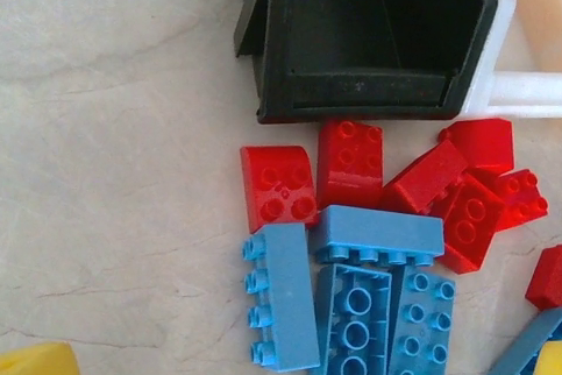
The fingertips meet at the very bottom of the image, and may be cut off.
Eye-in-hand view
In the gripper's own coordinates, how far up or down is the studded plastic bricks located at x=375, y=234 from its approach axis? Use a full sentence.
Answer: In the gripper frame, the vertical correction needed to align with the studded plastic bricks located at x=375, y=234 is 0.043 m down.
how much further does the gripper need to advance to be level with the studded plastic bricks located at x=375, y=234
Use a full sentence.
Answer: The forward distance from the fingertips along the gripper's axis to the studded plastic bricks located at x=375, y=234 is 0.124 m.
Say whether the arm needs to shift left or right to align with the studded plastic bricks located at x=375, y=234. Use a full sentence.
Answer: Aligning the TCP with the studded plastic bricks located at x=375, y=234 requires a shift to the right.
